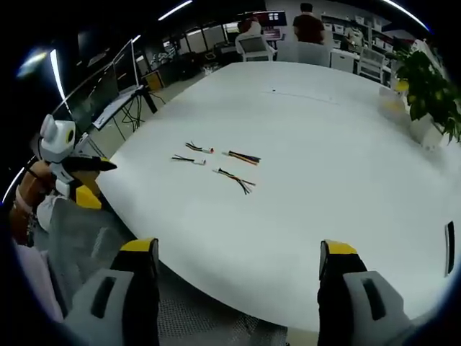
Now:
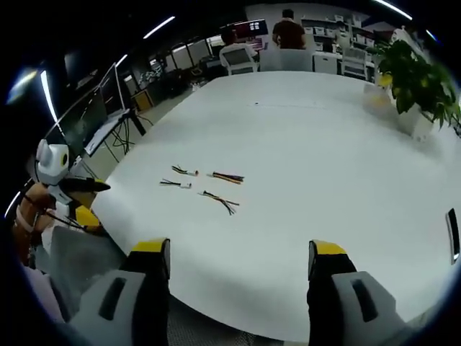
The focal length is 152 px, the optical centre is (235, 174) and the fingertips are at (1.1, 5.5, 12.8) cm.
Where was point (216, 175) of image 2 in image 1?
[232, 154]
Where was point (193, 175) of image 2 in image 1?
[208, 152]
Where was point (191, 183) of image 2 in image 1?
[206, 160]
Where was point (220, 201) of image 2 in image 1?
[236, 180]
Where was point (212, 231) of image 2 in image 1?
[225, 210]
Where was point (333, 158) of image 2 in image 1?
[346, 153]
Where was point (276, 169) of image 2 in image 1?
[292, 154]
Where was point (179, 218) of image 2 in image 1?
[191, 194]
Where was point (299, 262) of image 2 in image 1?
[309, 256]
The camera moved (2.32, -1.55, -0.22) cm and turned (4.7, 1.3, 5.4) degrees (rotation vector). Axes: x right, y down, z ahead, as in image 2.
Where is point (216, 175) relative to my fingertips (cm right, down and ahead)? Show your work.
Same point in image 1: (232, 154)
Lens distortion: small
With the camera's turn undone = (232, 154) rotated by (-4.7, -1.3, -5.4) degrees = (227, 167)
Parallax in x = 227 − 216 = 11 px
Pixels from centre = 227 − 235 = -8 px
Depth = (focal length × move right − pixels from centre × move ahead) ÷ parallax = (152 × 2.32 − (-8) × (-0.22)) ÷ 11 = (352.64 − 1.76) ÷ 11 = 350.88 ÷ 11 = 31.9 cm
Right of the camera = (x − centre x) × depth ÷ focal length = (216 − 235) × 31.9 ÷ 152 = -4.0 cm
Down from the camera = (y − centre y) × depth ÷ focal length = (175 − 174) × 31.9 ÷ 152 = 0.2 cm
From the fingertips = (right, down, depth) − fingertips = (-4.0, 0.2, 31.9) − (1.1, 5.5, 12.8) = (-5.1, -5.3, 19.1) cm
Between the fingers? no
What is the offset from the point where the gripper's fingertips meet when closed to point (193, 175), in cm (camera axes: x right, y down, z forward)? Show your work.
Same point in image 1: (208, 152)
Lens distortion: small
With the camera's turn undone = (208, 152) rotated by (-4.7, -1.3, -5.4) degrees = (203, 167)
Parallax in x = 203 − 193 = 10 px
Pixels from centre = 203 − 235 = -32 px
Depth = (focal length × move right − pixels from centre × move ahead) ÷ parallax = (152 × 2.32 − (-32) × (-0.22)) ÷ 10 = (352.64 − 7.04) ÷ 10 = 345.6 ÷ 10 = 34.6 cm
Right of the camera ≈ -9.9 cm
Down from the camera ≈ 0.2 cm
From the fingertips = (right, down, depth) − fingertips = (-9.9, 0.2, 34.6) − (1.1, 5.5, 12.8) = (-11.0, -5.3, 21.8) cm
Between the fingers? no
